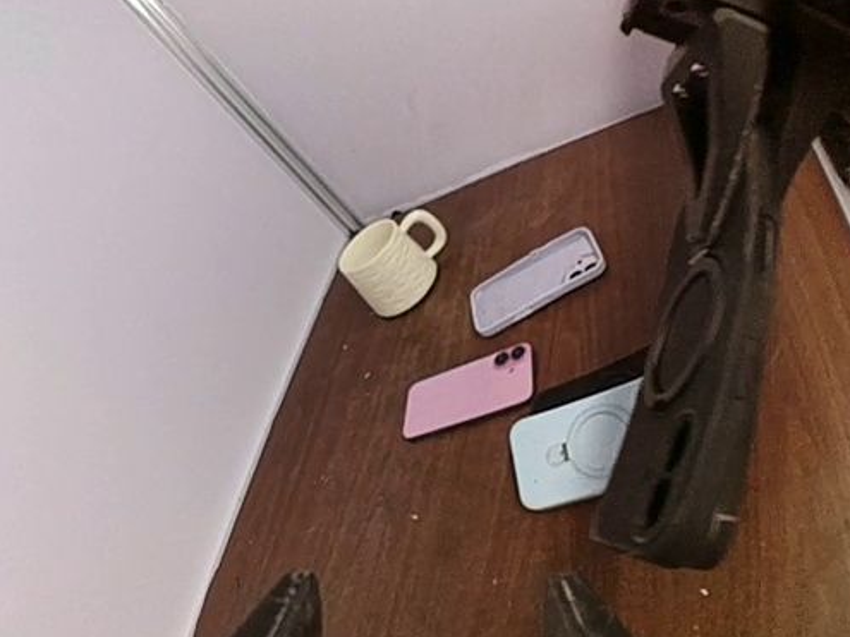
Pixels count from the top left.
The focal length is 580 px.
true length of the lavender case near x=538, y=282 (mm) ... 156
the lavender case near x=538, y=282 range from camera (mm) ... 598
the pink phone near x=467, y=390 camera distance (mm) ... 556
